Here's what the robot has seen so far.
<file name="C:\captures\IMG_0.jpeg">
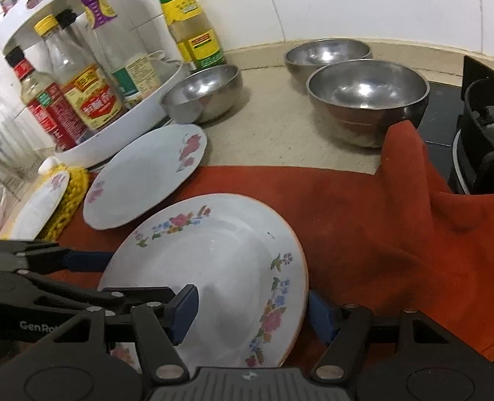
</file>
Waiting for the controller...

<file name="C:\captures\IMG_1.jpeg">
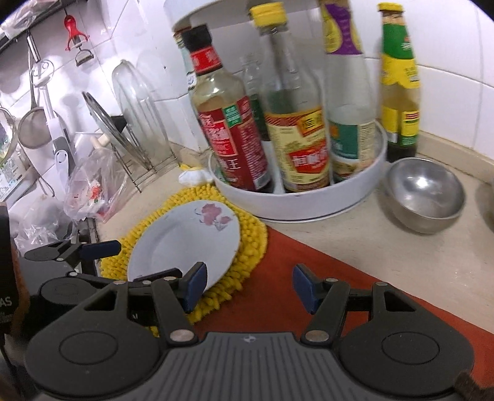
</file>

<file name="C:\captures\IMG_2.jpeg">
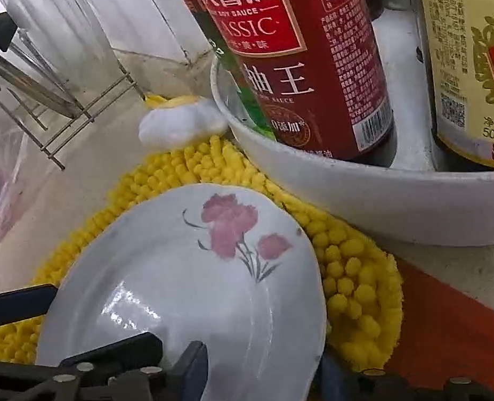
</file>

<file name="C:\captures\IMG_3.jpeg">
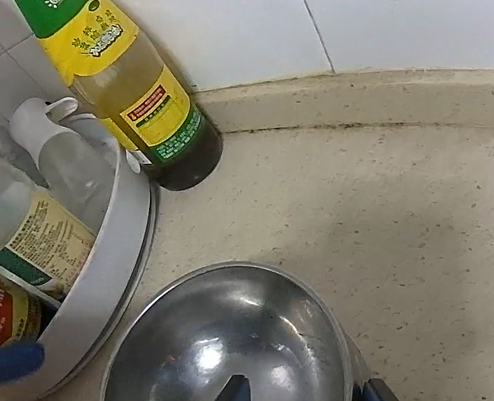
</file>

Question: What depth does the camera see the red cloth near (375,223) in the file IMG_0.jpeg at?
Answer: 164 mm

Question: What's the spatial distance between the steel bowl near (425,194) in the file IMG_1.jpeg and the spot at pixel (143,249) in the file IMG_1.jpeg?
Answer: 416 mm

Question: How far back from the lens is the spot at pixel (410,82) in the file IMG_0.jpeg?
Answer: 205 mm

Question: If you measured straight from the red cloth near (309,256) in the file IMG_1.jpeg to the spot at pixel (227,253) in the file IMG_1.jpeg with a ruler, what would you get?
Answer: 97 mm

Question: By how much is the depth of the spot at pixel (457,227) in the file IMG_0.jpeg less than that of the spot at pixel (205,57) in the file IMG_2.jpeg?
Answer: 208 mm

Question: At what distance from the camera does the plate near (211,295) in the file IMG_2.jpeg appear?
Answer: 177 mm

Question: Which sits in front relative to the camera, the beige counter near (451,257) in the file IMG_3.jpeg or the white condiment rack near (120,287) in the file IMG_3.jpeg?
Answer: the beige counter

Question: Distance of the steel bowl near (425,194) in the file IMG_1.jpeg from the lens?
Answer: 243 mm

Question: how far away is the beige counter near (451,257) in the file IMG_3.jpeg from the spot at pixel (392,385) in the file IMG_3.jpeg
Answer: 88 mm

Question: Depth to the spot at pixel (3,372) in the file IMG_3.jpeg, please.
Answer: 178 mm

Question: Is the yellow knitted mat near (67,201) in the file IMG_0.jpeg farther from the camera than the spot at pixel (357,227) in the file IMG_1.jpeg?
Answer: yes

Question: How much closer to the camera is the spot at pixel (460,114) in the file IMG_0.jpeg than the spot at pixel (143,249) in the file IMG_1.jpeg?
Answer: 97 mm

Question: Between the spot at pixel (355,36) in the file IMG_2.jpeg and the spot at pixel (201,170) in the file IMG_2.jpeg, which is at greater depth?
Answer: the spot at pixel (201,170) in the file IMG_2.jpeg

